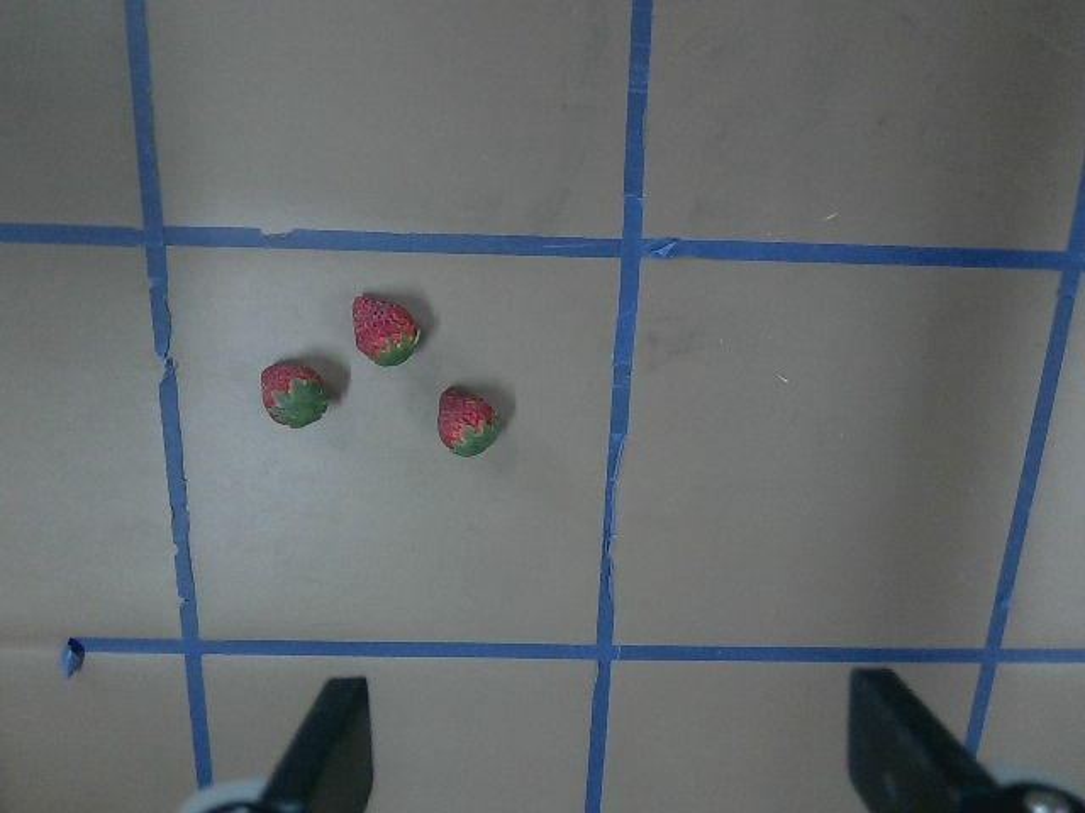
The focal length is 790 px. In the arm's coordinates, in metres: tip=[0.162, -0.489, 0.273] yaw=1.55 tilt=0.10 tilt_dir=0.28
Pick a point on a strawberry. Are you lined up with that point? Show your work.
Strawberry: at (385, 331)
Spot straight below the gripper: (556, 414)
Error right in the image ≈ -0.084 m
Error up in the image ≈ 0.050 m
Image right, in the arm's axes = (cos(yaw), sin(yaw)) = (cos(1.55), sin(1.55)) = (0.021, 1.000)
Image up, in the arm's axes = (-sin(yaw), cos(yaw)) = (-1.000, 0.021)
Move = error right * image right + error up * image up = -0.084 * (0.021, 1.000) + 0.050 * (-1.000, 0.021) = (-0.052, -0.083) m
New position = tip + move = (0.162, -0.489) + (-0.052, -0.083) = (0.110, -0.572) m
Distance to move = sqrt((-0.052)^2 + (-0.083)^2) = 0.098 m
Lined up (within 0.02 m)? 0.098 >= 0.02, so no
